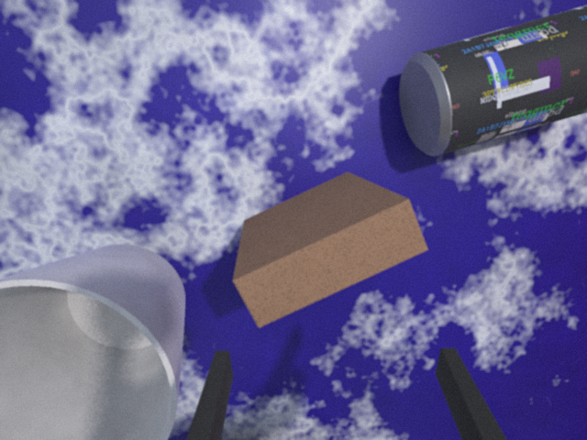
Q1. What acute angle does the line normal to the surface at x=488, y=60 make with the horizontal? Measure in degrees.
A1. 60

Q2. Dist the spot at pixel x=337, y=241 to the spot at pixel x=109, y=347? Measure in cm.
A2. 22.7

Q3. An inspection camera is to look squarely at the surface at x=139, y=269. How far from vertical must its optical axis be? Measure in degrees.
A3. 81

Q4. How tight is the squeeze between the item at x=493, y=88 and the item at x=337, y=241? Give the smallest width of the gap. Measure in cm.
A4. 4.8

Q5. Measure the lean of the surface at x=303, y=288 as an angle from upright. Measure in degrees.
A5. 90

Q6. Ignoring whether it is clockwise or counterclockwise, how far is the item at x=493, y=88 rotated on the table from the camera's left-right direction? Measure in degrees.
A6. 15

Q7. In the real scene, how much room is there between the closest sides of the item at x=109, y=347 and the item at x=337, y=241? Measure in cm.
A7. 4.8

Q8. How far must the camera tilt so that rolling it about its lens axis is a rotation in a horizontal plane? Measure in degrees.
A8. 14

